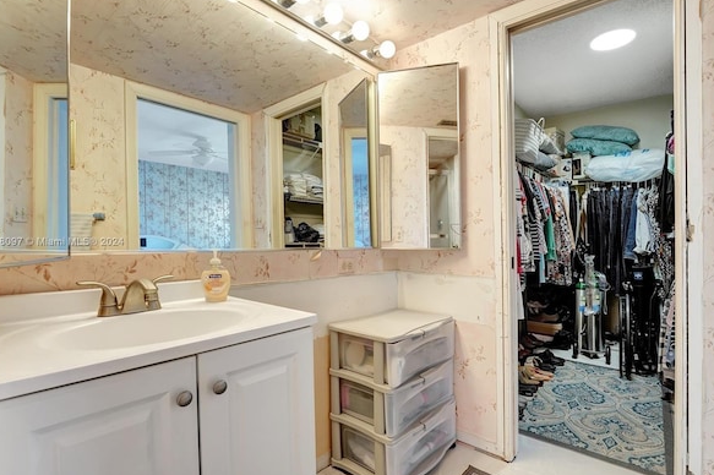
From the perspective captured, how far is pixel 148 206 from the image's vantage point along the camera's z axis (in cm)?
118

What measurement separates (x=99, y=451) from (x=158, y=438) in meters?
0.10

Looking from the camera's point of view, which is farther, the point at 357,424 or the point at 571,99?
the point at 571,99

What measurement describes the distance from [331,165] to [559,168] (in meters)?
2.77

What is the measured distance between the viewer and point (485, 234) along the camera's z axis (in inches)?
70.7

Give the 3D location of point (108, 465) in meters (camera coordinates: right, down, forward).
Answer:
(-0.45, 0.42, 0.65)

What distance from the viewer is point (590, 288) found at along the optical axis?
10.3 ft

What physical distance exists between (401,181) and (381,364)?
3.27 feet

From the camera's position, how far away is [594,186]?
11.3ft

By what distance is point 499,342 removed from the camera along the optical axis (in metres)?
1.75

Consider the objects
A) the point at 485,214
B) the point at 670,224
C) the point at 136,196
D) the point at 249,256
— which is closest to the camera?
the point at 136,196

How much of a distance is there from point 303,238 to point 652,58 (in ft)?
8.88

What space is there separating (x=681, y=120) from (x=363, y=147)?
134cm

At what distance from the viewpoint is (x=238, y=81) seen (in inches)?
56.9

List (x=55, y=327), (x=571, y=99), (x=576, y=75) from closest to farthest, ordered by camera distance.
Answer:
(x=55, y=327) → (x=576, y=75) → (x=571, y=99)

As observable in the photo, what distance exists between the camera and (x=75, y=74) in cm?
108

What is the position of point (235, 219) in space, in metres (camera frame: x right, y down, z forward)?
(-0.47, -0.07, 1.40)

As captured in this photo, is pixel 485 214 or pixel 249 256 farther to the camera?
pixel 485 214

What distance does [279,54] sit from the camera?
5.30 ft

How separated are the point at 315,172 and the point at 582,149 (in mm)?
2958

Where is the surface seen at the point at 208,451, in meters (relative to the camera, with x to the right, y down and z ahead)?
(-0.32, 0.47, 0.78)

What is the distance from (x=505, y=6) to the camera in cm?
170
